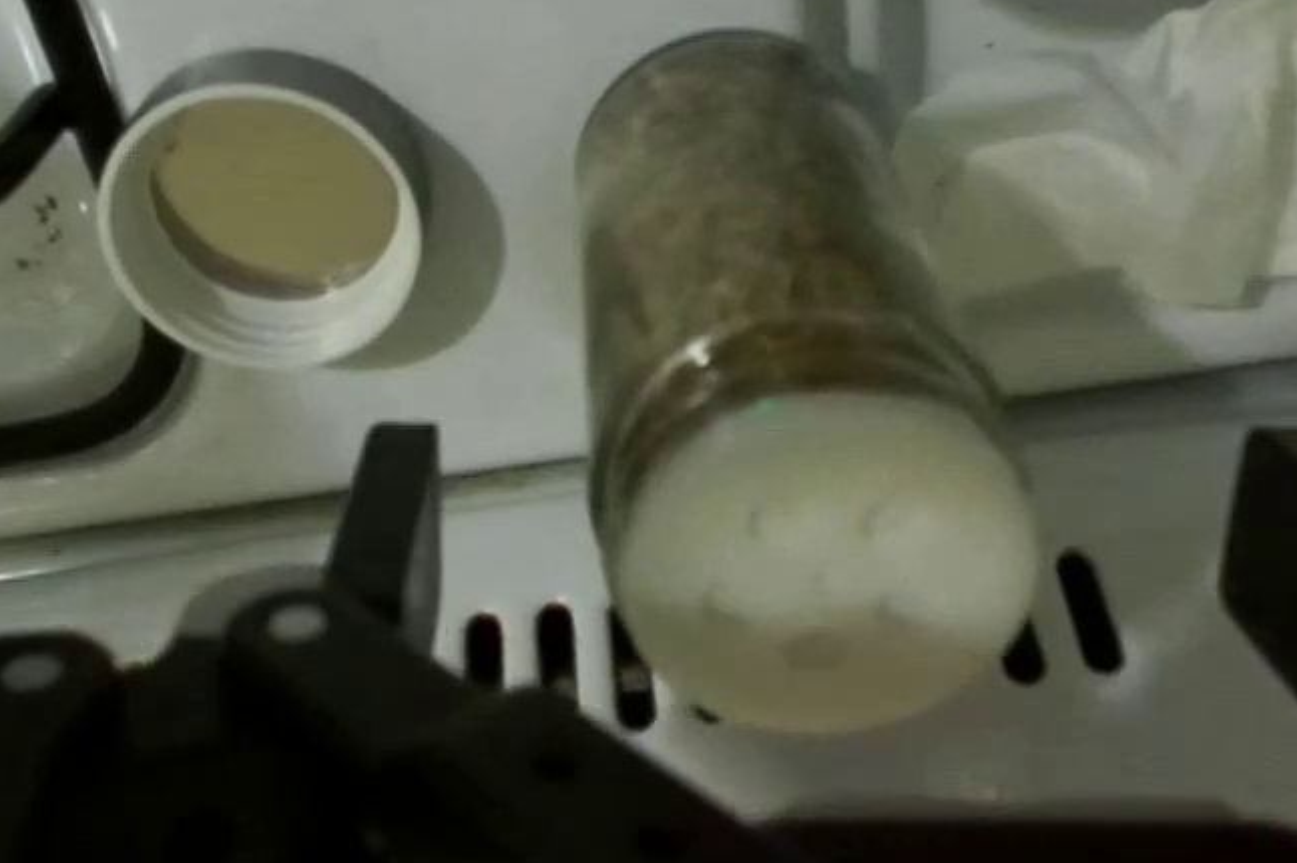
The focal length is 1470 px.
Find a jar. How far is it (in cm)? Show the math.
Pixel: (806, 482)
Opposite edges: (592, 438), (950, 331)
Size in the image = √((950 − 592)² + (438 − 331)²) = 374 px
Real size ≈ 3.7 cm
Depth = focal length × real size / size in the image = 1470 × 3.7 / 374 = 14.5 cm
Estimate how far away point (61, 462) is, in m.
0.241
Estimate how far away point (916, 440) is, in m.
0.132
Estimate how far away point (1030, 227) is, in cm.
21.7
